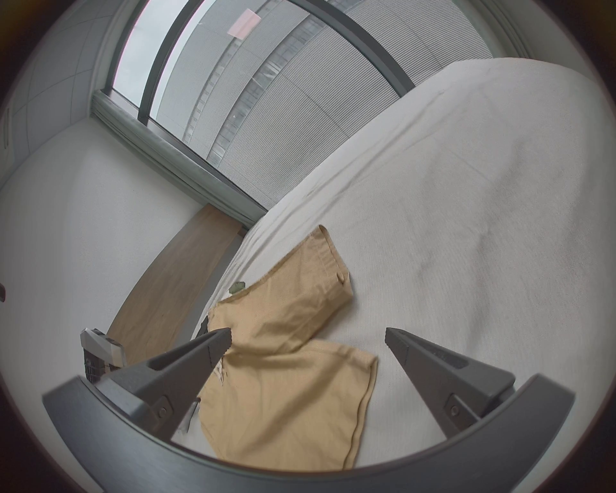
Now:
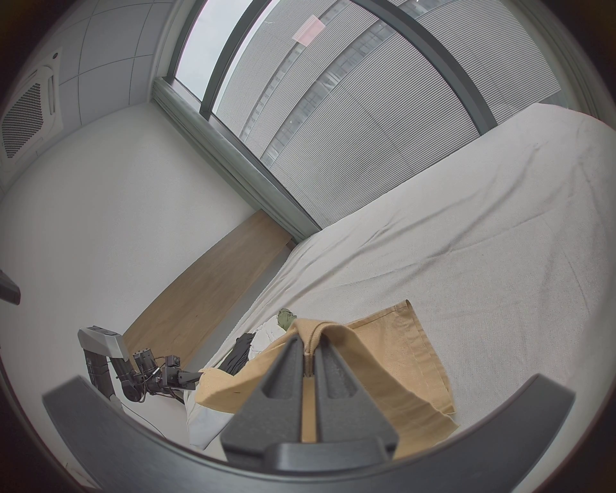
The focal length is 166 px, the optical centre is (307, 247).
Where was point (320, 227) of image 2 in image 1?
[266, 210]
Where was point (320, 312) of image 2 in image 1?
[261, 269]
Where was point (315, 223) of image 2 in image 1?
[263, 208]
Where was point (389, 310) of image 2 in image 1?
[307, 237]
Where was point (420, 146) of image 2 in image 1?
[345, 118]
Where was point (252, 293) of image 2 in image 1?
[212, 284]
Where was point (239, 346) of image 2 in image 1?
[202, 327]
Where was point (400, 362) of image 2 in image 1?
[313, 274]
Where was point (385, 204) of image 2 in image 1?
[316, 173]
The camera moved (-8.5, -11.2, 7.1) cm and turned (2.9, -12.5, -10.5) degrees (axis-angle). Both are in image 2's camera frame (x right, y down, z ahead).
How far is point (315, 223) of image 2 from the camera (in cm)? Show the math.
Same point in image 1: (263, 208)
Lens distortion: small
Corrected for the turn = (263, 208) rotated by (-2.9, 12.5, 10.5) degrees = (307, 214)
Parallax in y = 214 - 223 = -9 px, too small to triangulate
Depth by eye ≈ 141.5 cm
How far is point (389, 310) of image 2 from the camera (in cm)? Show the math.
Same point in image 1: (307, 237)
Lens distortion: too large to triangulate
Depth by eye ≈ 29.6 cm
